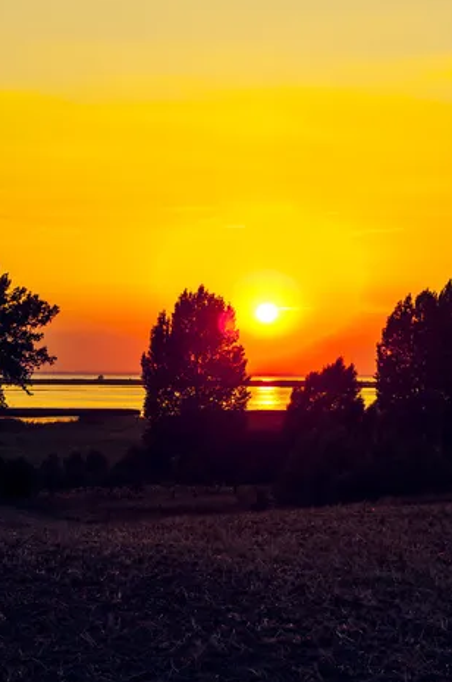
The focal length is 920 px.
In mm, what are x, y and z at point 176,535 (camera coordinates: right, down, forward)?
(-1014, 4022, 19121)

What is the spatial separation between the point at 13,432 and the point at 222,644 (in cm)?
7132

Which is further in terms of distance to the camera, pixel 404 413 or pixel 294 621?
pixel 404 413

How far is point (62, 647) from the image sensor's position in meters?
10.7

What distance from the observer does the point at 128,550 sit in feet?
51.0

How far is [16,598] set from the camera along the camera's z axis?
1216cm

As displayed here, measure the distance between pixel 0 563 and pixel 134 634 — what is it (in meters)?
3.64

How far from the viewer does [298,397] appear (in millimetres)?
55205

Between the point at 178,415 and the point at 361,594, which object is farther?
the point at 178,415

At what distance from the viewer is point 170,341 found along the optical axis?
62.6m

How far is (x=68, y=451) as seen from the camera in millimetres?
64990

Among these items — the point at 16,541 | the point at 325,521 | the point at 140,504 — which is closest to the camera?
the point at 16,541

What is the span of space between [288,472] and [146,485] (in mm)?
9372

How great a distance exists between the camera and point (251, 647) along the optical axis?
35.5 feet

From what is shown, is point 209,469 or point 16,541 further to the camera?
point 209,469

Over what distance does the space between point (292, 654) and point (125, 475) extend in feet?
130

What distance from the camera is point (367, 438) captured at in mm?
48811

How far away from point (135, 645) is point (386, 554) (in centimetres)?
643

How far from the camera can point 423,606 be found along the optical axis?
12.5 metres

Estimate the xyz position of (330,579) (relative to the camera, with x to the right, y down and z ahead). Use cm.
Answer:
(156, 355, 1371)

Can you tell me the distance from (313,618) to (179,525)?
11528mm

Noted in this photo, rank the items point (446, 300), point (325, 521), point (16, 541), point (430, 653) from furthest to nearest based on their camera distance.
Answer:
1. point (446, 300)
2. point (325, 521)
3. point (16, 541)
4. point (430, 653)

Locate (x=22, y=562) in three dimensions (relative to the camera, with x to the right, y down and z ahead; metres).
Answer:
(-3.08, 3.35, 14.11)
